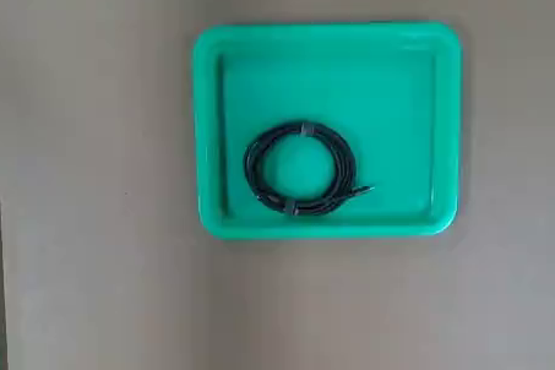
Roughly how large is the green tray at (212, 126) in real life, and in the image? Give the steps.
Real span ≈ 34.0 cm
Edge pixels: (195, 133), (461, 128)
Span in the image = √((461 - 195)² + (133 - 128)²) = 266 px
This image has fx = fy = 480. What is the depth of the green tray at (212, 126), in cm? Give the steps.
Depth = focal length × real span / span in the image = 480 × 34.0 / 266 = 61.4 cm
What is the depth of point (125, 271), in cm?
65.4
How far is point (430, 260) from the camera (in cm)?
64.8
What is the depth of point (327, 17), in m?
0.604
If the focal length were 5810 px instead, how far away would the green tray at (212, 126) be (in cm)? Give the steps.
Depth = focal length × real span / span in the image = 5810 × 34.0 / 266 = 742.6 cm
